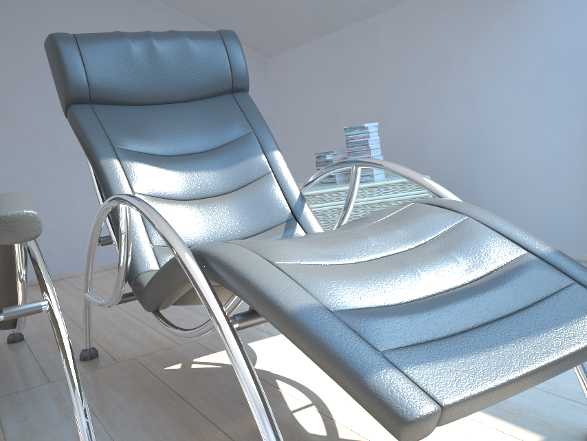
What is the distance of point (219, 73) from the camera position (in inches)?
94.6

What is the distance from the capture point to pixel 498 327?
1073 mm

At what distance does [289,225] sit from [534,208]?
5.35 feet

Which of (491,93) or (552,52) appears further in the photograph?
(491,93)

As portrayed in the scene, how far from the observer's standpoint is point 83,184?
4.49m

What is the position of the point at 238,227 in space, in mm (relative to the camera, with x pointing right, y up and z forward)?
(-186, -23, 2078)

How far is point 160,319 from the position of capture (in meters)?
1.70

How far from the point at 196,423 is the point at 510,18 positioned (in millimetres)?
2496

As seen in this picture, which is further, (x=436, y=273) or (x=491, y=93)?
(x=491, y=93)

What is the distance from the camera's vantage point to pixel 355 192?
201 centimetres

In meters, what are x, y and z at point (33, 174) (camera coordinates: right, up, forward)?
(-1.84, 0.33, 4.31)

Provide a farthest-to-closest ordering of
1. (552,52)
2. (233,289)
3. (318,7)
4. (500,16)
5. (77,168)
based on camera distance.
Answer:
(77,168)
(318,7)
(500,16)
(552,52)
(233,289)

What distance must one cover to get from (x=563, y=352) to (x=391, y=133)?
311 centimetres

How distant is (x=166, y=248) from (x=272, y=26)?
121 inches

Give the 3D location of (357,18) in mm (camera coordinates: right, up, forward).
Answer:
(425, 1350, 4049)

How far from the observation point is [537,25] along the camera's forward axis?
2.94 metres

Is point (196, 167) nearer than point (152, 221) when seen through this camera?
No

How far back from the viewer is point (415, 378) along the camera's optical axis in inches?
36.0

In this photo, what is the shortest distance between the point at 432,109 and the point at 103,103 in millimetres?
2117

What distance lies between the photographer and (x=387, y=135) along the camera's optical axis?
4.05 m

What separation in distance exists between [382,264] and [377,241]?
0.37 feet

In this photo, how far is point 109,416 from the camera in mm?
1857

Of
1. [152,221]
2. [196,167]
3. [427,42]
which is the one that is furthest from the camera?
[427,42]
